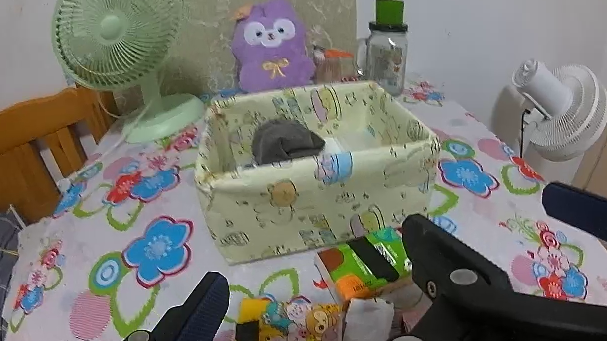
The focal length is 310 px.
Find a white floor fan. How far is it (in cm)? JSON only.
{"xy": [570, 100], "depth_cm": 58.0}
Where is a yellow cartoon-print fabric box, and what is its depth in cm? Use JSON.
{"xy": [371, 176], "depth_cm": 23.3}
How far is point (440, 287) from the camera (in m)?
0.074
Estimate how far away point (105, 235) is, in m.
0.282
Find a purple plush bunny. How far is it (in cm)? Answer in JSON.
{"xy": [270, 48], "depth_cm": 47.8}
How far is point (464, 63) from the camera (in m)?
0.694
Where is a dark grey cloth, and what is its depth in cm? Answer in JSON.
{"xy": [277, 140], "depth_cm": 27.5}
